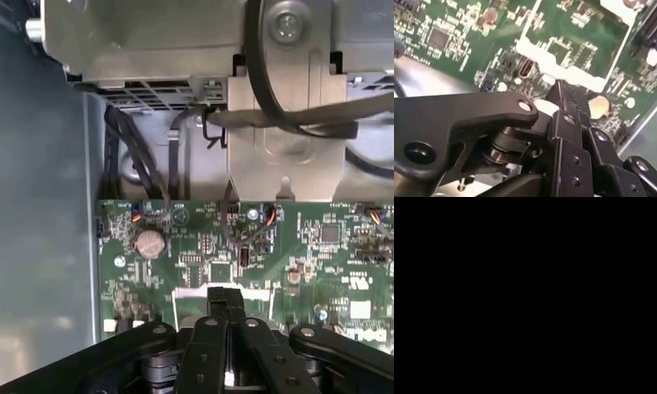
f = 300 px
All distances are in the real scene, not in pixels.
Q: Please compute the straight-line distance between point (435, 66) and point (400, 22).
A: The distance from point (435, 66) to point (400, 22) is 3.4 centimetres.
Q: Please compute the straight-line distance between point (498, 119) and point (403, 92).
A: The distance from point (498, 119) to point (403, 92) is 15.3 centimetres.
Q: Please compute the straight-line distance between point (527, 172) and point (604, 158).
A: The distance from point (527, 172) to point (604, 158) is 3.0 centimetres.
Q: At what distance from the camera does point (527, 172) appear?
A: The camera depth at point (527, 172) is 11.4 centimetres.
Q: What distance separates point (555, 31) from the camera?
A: Point (555, 31) appears at a camera distance of 20.3 centimetres.
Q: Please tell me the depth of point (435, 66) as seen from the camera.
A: The distance from the camera to point (435, 66) comes out to 21.4 centimetres.
